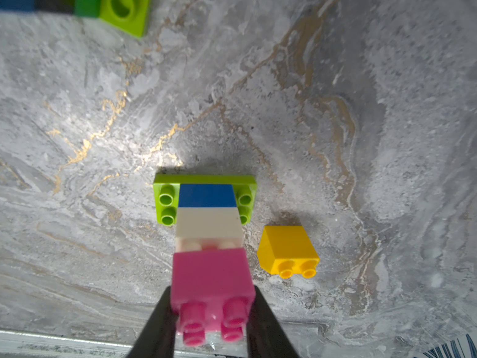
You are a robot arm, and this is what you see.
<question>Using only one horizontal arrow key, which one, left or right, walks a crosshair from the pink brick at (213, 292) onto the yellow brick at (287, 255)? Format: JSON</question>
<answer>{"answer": "right"}</answer>
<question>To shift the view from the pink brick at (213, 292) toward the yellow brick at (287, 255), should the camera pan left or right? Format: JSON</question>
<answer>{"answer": "right"}</answer>
